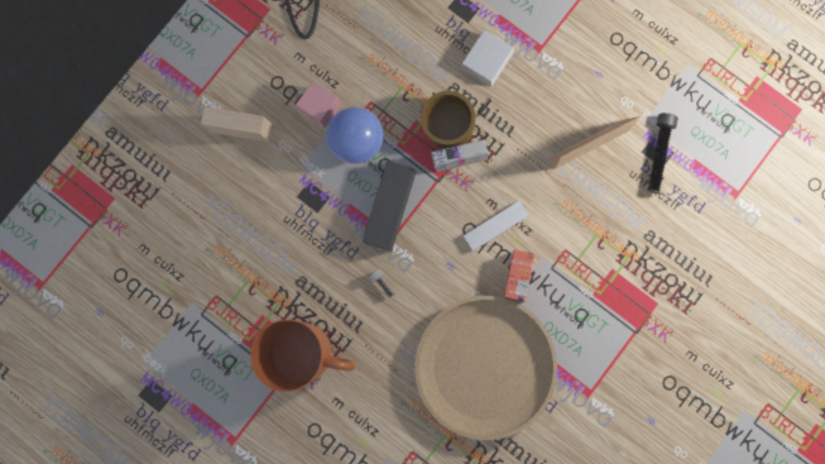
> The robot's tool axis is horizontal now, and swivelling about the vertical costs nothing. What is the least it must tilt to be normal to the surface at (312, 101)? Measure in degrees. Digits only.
90
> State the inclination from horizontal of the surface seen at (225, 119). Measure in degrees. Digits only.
0
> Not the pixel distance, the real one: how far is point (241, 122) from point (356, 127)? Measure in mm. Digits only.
136
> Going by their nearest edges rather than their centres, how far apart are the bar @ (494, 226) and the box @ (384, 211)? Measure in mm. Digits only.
77
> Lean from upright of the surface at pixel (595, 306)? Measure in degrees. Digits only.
90
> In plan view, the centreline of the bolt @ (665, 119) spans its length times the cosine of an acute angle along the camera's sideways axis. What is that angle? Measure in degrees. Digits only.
78
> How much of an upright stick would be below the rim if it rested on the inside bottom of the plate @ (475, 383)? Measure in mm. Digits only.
18
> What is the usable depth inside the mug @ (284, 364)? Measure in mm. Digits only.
84
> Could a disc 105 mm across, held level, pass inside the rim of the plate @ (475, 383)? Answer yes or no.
yes
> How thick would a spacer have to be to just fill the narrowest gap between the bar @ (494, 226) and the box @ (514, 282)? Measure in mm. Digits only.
26
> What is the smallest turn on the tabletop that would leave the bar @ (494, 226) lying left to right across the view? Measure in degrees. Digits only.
32
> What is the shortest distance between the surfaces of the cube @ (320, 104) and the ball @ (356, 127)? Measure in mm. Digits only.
10
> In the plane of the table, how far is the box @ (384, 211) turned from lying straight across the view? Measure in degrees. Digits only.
73
